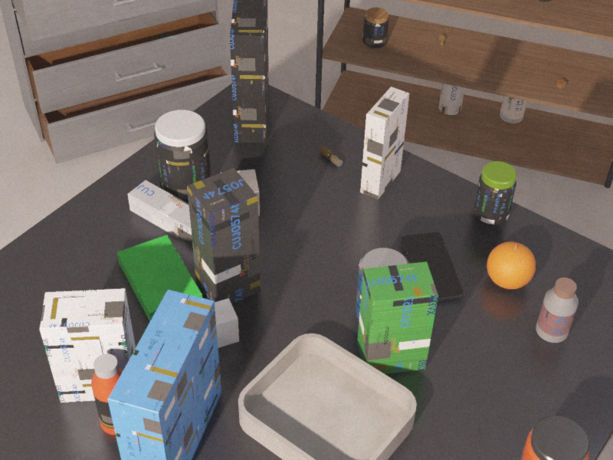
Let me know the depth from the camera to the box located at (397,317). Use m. 1.28 metres
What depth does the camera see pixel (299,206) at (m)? 1.62 metres
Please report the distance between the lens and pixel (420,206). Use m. 1.62 metres
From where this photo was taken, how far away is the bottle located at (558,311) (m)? 1.37 metres
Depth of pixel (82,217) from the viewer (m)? 1.59 metres
